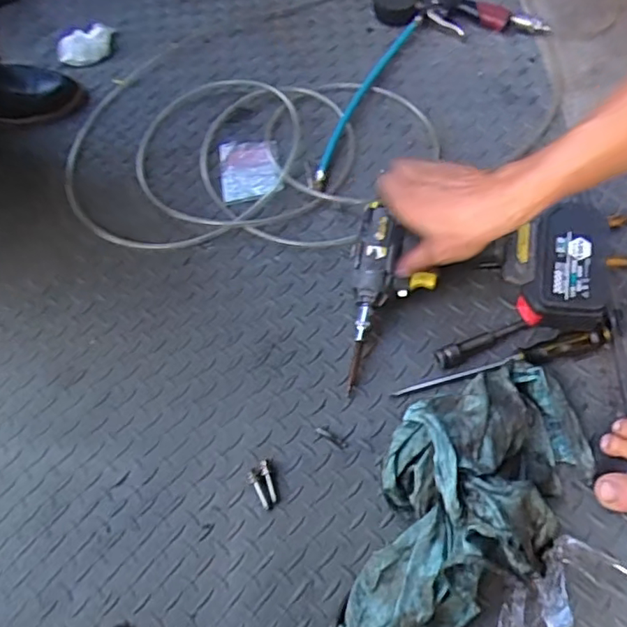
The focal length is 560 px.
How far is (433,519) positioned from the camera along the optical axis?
1.641 ft

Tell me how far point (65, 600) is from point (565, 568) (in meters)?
0.479

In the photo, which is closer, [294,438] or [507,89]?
[294,438]

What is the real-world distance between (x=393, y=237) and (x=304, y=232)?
143 millimetres

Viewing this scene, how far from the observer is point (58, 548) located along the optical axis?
567mm

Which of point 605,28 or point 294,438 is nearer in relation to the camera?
point 294,438

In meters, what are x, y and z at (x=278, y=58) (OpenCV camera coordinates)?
(-0.055, -0.402, 0.885)

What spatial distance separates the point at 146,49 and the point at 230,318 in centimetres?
53.8

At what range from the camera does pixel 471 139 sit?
0.781 meters

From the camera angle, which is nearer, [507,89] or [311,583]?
[311,583]

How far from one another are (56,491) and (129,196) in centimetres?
40.0

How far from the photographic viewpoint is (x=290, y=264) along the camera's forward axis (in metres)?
0.710

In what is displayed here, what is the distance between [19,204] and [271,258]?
36.6 centimetres

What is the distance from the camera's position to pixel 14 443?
2.030 ft

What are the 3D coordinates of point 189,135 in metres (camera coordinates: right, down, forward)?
(-0.184, -0.265, 0.830)

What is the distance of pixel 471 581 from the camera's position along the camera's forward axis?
1.603 ft

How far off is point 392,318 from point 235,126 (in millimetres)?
381

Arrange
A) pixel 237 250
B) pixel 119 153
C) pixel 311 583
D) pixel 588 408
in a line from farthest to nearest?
pixel 119 153
pixel 237 250
pixel 588 408
pixel 311 583

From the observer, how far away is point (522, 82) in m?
0.823

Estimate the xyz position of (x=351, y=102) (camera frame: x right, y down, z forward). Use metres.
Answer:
(0.054, -0.301, 0.798)

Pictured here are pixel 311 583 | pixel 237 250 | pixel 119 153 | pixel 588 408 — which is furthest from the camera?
pixel 119 153

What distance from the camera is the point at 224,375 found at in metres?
0.642

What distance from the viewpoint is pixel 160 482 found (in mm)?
591
